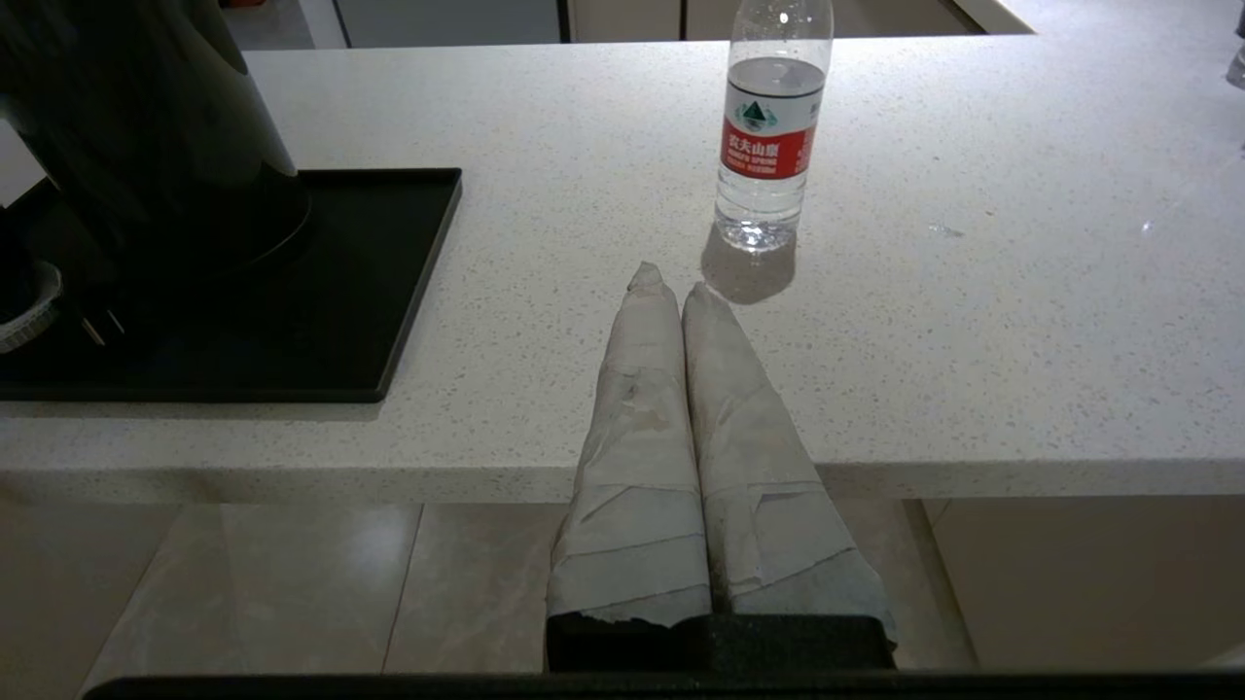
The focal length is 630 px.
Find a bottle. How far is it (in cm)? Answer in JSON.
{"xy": [766, 61], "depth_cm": 37.0}
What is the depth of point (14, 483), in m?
0.34
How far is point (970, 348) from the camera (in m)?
0.39
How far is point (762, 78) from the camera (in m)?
0.38
